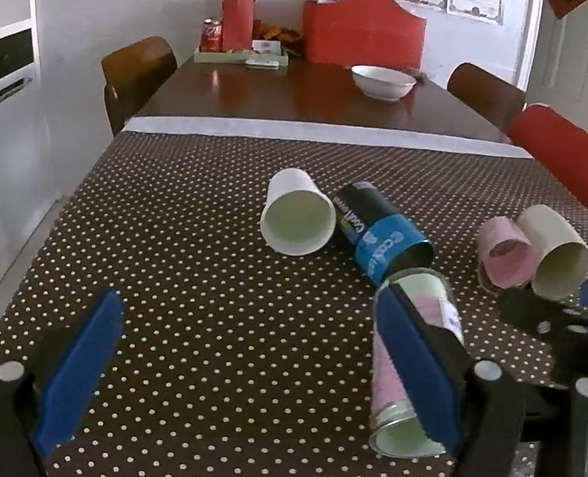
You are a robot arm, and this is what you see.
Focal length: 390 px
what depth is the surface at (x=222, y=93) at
~74.2 cm
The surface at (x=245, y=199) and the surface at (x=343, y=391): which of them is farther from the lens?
The surface at (x=245, y=199)
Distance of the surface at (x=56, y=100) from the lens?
~120.8 cm
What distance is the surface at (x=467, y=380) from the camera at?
~7.7 cm
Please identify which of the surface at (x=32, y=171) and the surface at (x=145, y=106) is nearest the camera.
The surface at (x=145, y=106)
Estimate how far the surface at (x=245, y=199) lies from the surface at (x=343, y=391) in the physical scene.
~25.2 cm
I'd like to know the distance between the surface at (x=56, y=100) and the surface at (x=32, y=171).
~29.3 cm
